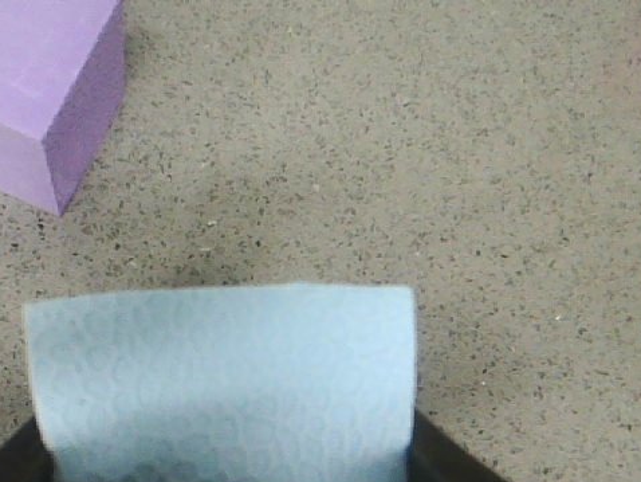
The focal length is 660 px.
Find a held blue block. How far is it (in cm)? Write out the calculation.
Pixel: (219, 390)
Opposite edges: (55, 463), (406, 463)
Apparent span = 406 - 55 = 351 px
Real span ≈ 5.2 cm
Distance from the camera = focal length * real span / apparent span = 660 * 5.2 / 351 = 9.8 cm
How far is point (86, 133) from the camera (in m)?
0.24
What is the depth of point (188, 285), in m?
0.25
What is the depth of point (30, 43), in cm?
20.2
